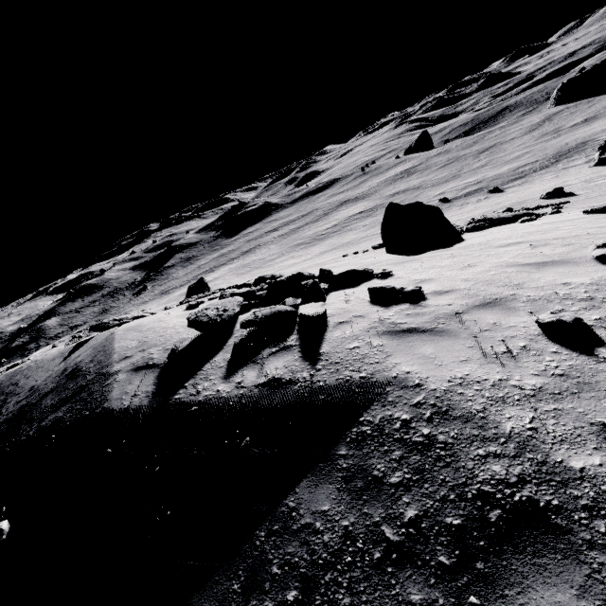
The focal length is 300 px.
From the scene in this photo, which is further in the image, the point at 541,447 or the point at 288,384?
the point at 288,384

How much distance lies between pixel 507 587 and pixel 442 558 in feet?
1.50

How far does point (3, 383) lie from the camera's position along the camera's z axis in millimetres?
16469

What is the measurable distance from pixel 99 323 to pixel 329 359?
15752 mm

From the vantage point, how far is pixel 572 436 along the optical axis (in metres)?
2.88

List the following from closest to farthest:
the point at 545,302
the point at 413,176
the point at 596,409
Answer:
the point at 596,409 → the point at 545,302 → the point at 413,176

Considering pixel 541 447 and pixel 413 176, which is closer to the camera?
pixel 541 447

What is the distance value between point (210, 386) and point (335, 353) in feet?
7.61

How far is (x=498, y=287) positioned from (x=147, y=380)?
7.62 meters

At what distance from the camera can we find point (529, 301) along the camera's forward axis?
5406 millimetres

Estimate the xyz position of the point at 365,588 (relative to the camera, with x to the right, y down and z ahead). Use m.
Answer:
(0.54, 2.45, 2.60)

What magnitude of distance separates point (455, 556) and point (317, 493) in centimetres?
143

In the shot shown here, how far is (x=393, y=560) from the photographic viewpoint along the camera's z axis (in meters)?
2.67

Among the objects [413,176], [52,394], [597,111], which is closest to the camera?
[52,394]

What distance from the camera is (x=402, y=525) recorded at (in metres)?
2.84

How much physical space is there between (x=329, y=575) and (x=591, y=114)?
72.5 m

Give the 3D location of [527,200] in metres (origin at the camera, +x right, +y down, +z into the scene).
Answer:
(18.58, -8.49, 25.03)

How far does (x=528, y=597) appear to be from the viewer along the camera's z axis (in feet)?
7.16

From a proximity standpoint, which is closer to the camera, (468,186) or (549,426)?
(549,426)

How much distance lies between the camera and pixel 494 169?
1750 inches

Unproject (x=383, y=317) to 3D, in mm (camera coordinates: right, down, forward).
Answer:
(1608, 295, 6090)

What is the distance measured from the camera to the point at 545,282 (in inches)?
236

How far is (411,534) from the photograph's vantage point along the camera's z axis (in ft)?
9.06
